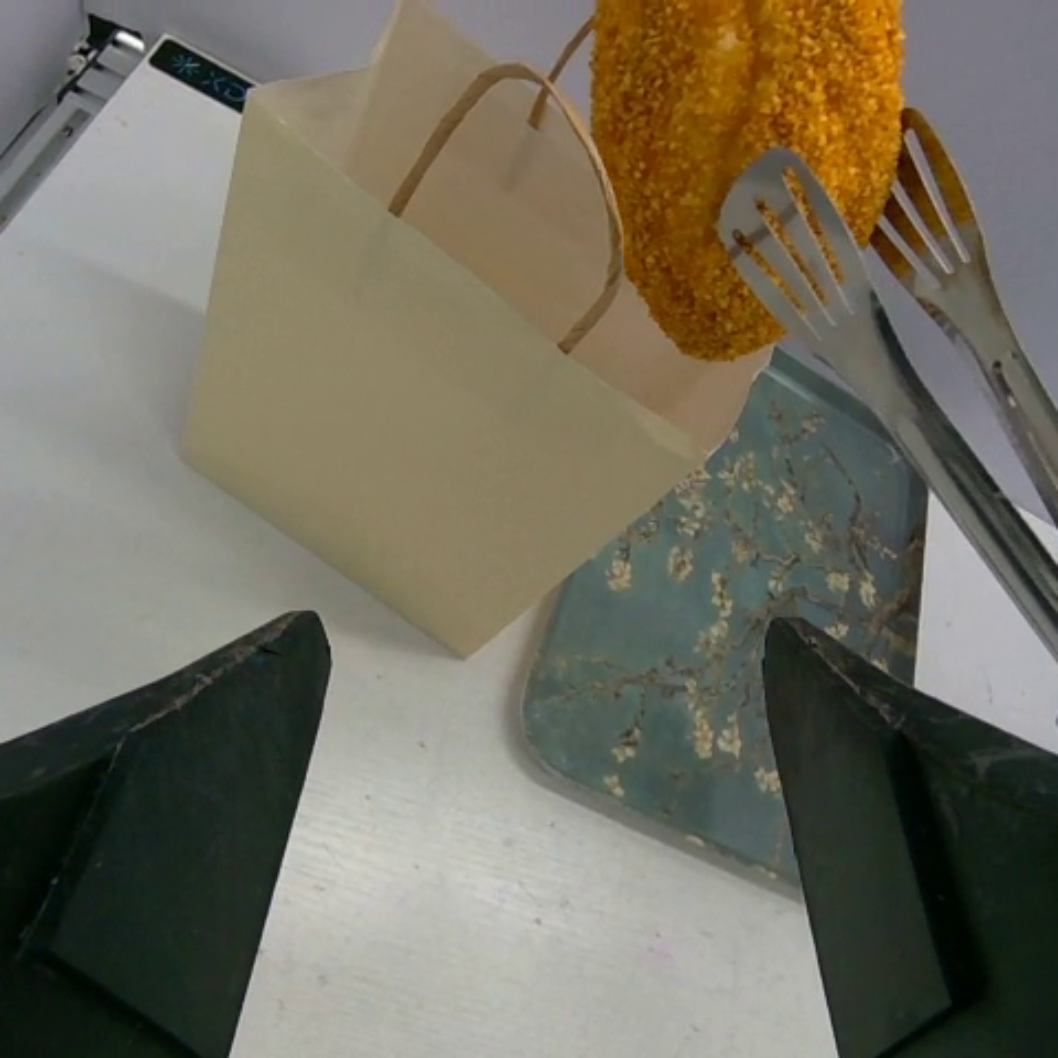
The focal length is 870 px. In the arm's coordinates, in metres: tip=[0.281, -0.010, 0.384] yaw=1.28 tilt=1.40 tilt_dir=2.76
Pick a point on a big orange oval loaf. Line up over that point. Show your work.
Big orange oval loaf: pixel (704, 82)
Where the gripper would land: (219, 874)
Gap right in the image ~ 0.045 m
Gap up in the image ~ 0.175 m
Image right, in the arm's axes = (cos(yaw), sin(yaw)) = (cos(1.28), sin(1.28)) = (0.287, 0.958)
Image up, in the arm's axes = (-sin(yaw), cos(yaw)) = (-0.958, 0.287)
Move = gap right * image right + gap up * image up = 0.045 * (0.287, 0.958) + 0.175 * (-0.958, 0.287) = (-0.155, 0.093) m
New position = tip + move = (0.281, -0.010) + (-0.155, 0.093) = (0.126, 0.083) m
Length of the move = sqrt((-0.155)**2 + 0.093**2) = 0.181 m
Lined up to begin with (within 0.02 m)? 0.181 >= 0.02, so no
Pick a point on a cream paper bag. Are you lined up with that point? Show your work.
Cream paper bag: pixel (395, 406)
Where the gripper would land: (219, 874)
Gap right in the image ~ 0.014 m
Gap up in the image ~ 0.175 m
Image right, in the arm's axes = (cos(yaw), sin(yaw)) = (cos(1.28), sin(1.28)) = (0.287, 0.958)
Image up, in the arm's axes = (-sin(yaw), cos(yaw)) = (-0.958, 0.287)
Move = gap right * image right + gap up * image up = 0.014 * (0.287, 0.958) + 0.175 * (-0.958, 0.287) = (-0.164, 0.064) m
New position = tip + move = (0.281, -0.010) + (-0.164, 0.064) = (0.117, 0.054) m
Length of the move = sqrt((-0.164)**2 + 0.064**2) = 0.176 m
Lined up (within 0.02 m)? 0.176 >= 0.02, so no
